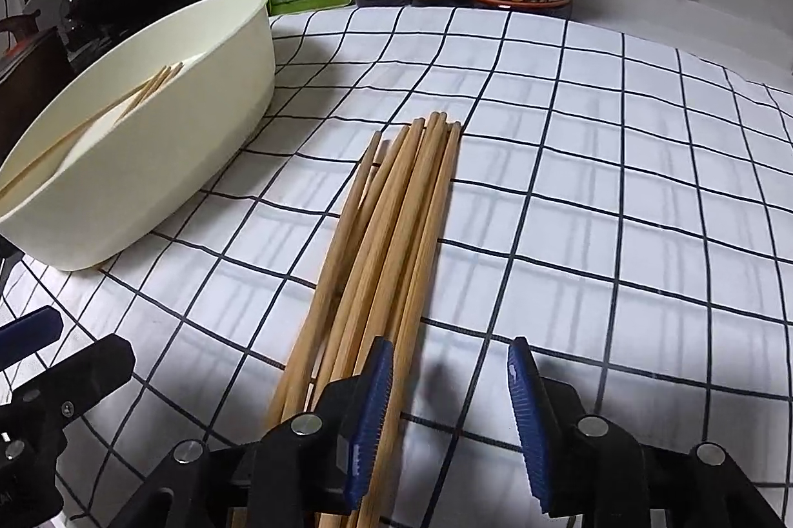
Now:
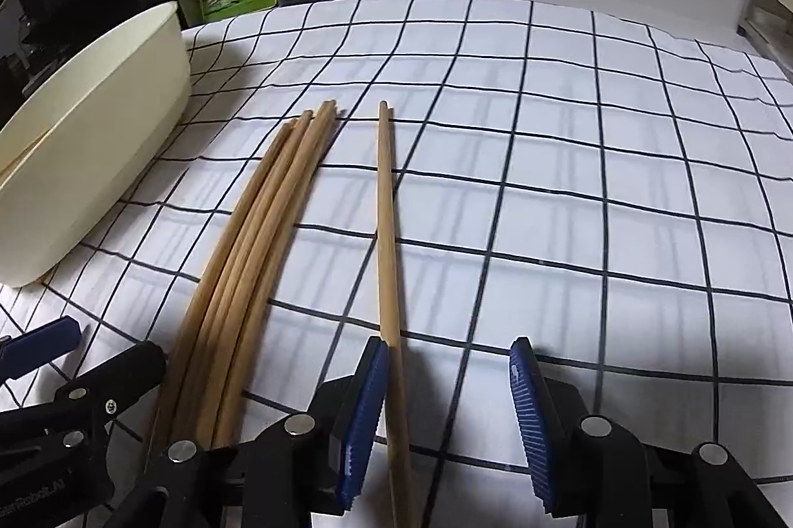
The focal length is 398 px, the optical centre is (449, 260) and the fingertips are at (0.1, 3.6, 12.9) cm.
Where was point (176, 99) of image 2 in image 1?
[266, 89]
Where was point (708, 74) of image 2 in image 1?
[775, 120]
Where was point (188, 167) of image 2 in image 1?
[285, 163]
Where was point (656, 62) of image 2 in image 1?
[734, 106]
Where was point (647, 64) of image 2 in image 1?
[726, 107]
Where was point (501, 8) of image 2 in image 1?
[594, 36]
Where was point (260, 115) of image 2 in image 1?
[362, 117]
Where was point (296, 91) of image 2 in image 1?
[398, 97]
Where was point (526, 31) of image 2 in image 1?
[620, 63]
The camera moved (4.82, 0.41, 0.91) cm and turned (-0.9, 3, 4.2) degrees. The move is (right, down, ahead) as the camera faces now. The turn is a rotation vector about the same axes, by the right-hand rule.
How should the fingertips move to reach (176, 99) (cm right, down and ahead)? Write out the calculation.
Same point in image 1: (266, 89)
Lens distortion: too large to triangulate
Estimated depth: about 21.8 cm
Right of the camera: about -19.6 cm
Down from the camera: about -11.6 cm
From the fingertips = (right, down, depth) - fingertips = (-19.6, -11.6, 21.8) - (0.1, 3.6, 12.9) = (-19.7, -15.2, 8.9) cm
Between the fingers? no
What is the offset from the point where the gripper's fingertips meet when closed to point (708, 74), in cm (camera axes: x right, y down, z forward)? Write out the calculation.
Same point in image 1: (775, 120)
Lens distortion: too large to triangulate
Estimated depth: about 21.9 cm
Right of the camera: about 18.8 cm
Down from the camera: about -13.5 cm
From the fingertips = (right, down, depth) - fingertips = (18.8, -13.5, 21.9) - (0.1, 3.6, 12.9) = (18.7, -17.1, 9.0) cm
Between the fingers? no
